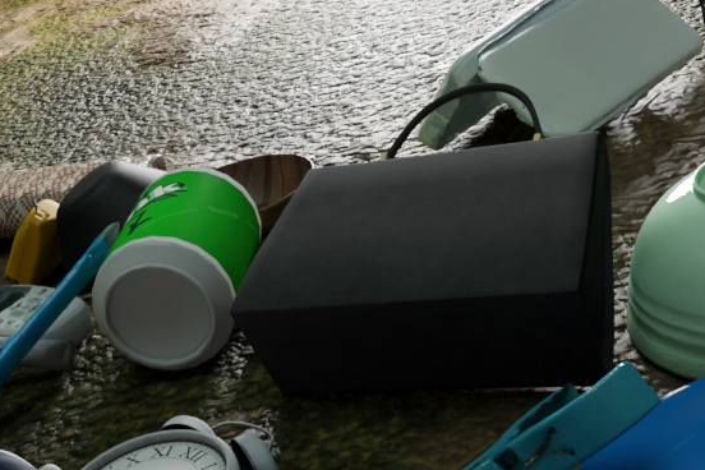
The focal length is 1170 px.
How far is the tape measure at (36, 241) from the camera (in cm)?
91.1
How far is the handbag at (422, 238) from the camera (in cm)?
63.9
